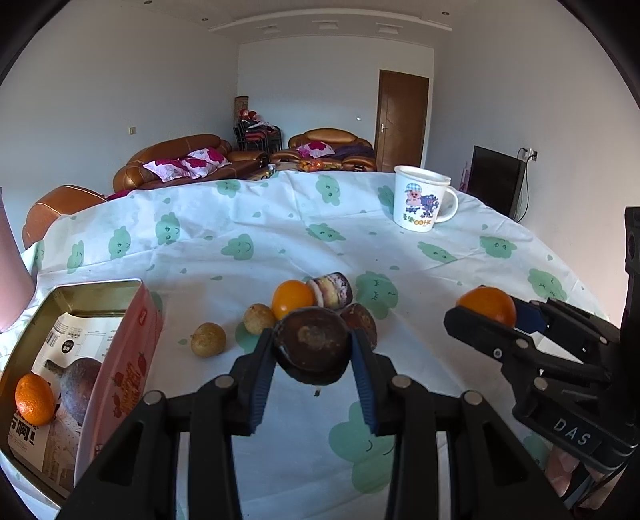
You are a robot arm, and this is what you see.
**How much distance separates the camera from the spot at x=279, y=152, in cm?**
332.1 cm.

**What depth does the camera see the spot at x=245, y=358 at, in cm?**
9.4 cm.

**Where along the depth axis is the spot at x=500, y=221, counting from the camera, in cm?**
32.9 cm.

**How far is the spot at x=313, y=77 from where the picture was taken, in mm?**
3253 mm.

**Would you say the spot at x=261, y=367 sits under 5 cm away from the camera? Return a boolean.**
False

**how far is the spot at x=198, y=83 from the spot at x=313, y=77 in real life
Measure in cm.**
195.7 cm.

